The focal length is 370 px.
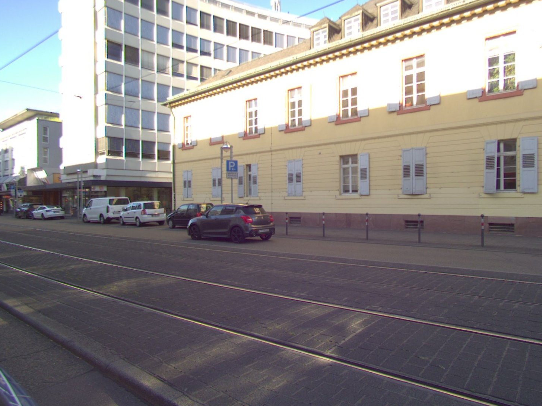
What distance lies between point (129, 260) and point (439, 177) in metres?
12.5

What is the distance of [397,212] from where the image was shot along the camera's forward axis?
54.7 ft

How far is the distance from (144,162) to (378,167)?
30.6m

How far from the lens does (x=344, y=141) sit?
18.5 m

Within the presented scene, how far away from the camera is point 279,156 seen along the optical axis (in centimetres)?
2176

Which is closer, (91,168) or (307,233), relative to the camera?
(307,233)

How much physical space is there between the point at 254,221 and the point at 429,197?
7.87 meters

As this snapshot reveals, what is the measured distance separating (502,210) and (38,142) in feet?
185

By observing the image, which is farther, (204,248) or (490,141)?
(490,141)

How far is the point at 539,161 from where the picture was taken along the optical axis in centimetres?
1283

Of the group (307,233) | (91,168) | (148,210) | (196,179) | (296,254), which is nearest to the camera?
(296,254)

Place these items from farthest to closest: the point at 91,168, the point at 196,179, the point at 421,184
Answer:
the point at 91,168
the point at 196,179
the point at 421,184

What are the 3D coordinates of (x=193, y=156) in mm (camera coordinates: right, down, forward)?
(-5601, -3352, 27616)

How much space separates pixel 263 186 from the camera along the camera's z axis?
22.7 meters

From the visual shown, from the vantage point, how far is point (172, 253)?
35.7 feet

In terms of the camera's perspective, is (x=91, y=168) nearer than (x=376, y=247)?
No

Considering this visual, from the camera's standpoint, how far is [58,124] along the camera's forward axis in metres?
54.1

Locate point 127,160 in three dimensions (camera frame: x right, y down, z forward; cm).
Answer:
(-1497, -439, 4013)

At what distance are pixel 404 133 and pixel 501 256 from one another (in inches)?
323

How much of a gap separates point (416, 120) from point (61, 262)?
14.2 metres

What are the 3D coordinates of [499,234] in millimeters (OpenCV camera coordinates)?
(8852, 1197, 13750)

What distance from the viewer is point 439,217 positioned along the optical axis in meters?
15.3

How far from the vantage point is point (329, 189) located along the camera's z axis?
63.3 feet
